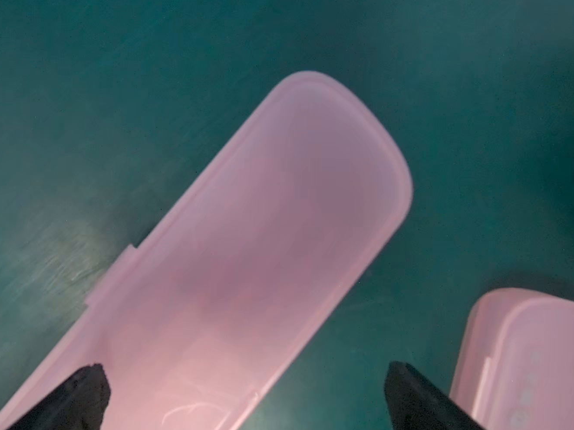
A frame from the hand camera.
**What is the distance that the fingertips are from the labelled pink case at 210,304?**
Roughly 3.5cm

